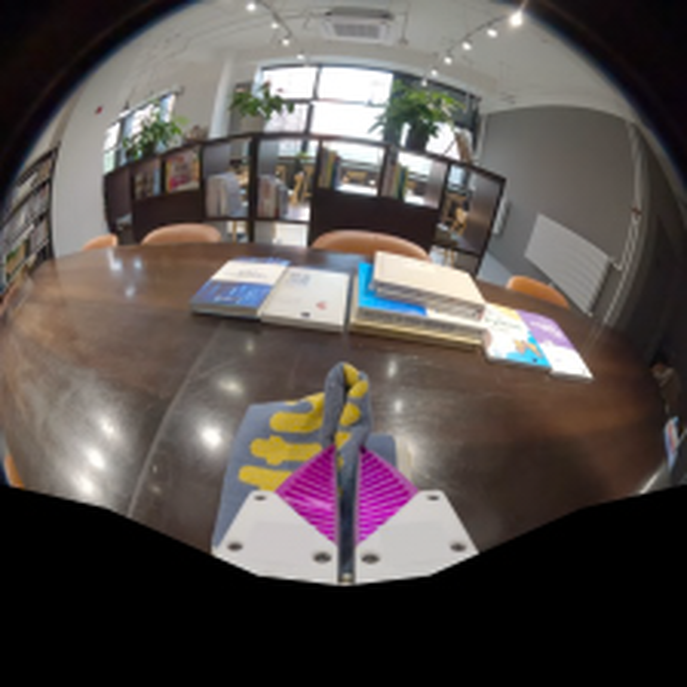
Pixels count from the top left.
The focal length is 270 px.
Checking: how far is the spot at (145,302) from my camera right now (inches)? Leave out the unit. 18.9
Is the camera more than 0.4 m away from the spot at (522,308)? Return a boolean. True
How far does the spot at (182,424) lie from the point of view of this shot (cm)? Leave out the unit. 28.8
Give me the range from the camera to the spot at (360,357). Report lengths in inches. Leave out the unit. 17.1
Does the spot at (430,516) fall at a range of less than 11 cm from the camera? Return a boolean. True
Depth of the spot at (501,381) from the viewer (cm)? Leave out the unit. 42.8
